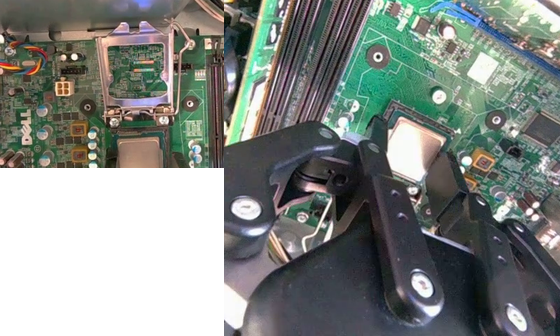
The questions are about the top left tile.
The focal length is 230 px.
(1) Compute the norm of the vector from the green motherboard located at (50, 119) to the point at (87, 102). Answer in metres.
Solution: 0.03
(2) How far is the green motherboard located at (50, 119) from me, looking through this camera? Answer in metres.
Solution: 0.17
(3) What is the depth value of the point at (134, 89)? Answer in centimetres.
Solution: 17
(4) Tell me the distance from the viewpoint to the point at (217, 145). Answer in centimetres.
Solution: 16
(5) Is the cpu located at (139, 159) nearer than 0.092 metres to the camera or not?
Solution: Nope.
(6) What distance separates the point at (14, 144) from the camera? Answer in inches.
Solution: 7
